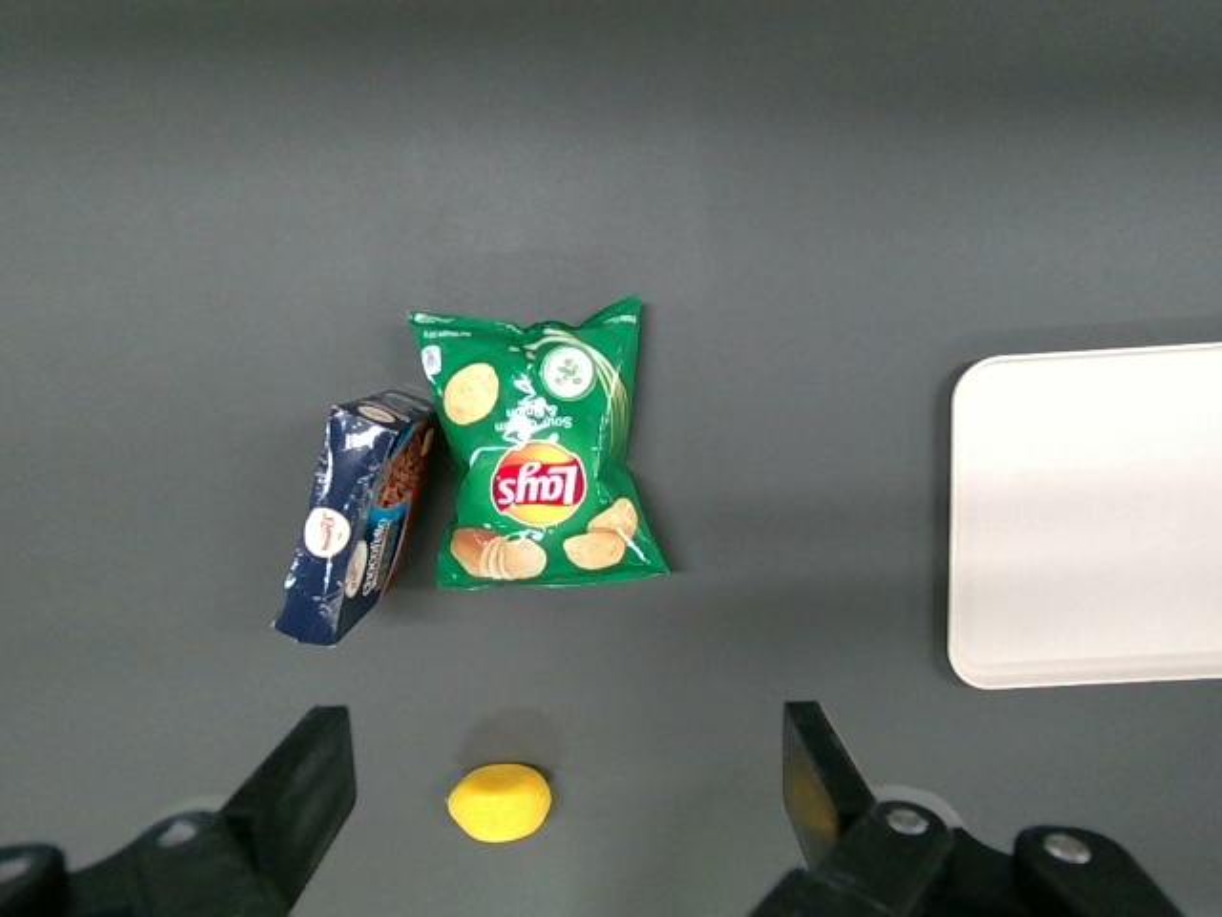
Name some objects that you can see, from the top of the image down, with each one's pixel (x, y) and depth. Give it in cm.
1. green chip bag: [535, 419], 49.6 cm
2. dark blue snack box: [373, 459], 44.9 cm
3. white rectangular tray: [1087, 486], 55.0 cm
4. yellow lemon: [497, 803], 55.9 cm

